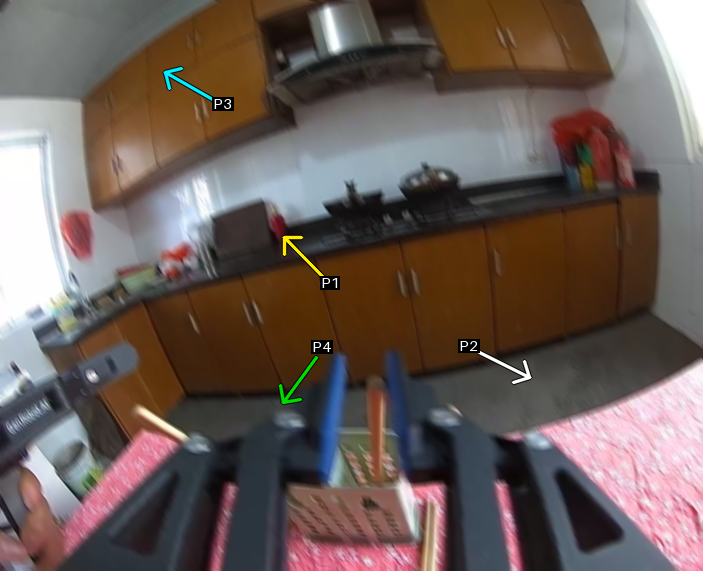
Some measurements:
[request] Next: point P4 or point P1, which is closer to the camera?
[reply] Point P4
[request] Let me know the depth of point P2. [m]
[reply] 1.22 m
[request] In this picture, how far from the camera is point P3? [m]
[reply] 1.28 m
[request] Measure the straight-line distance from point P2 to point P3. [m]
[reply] 2.67 m
